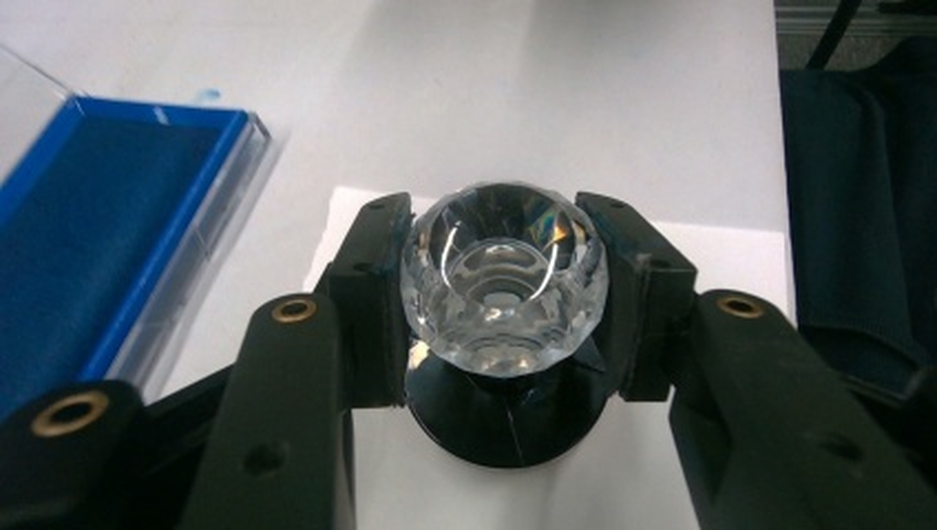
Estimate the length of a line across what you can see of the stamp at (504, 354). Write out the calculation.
True size ~ 5.8 cm
Edges: (504, 184), (504, 467)
Apparent size = 467 - 184 = 283 px
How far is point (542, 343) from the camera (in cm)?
8.2
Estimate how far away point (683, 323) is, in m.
0.081
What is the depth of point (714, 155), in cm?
15.9
